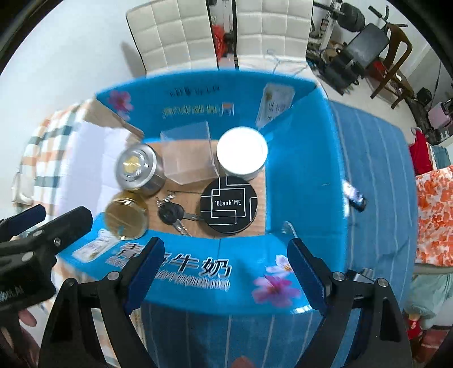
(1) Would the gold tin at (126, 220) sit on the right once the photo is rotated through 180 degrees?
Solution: yes
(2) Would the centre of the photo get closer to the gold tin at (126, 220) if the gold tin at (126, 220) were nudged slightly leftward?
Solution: no
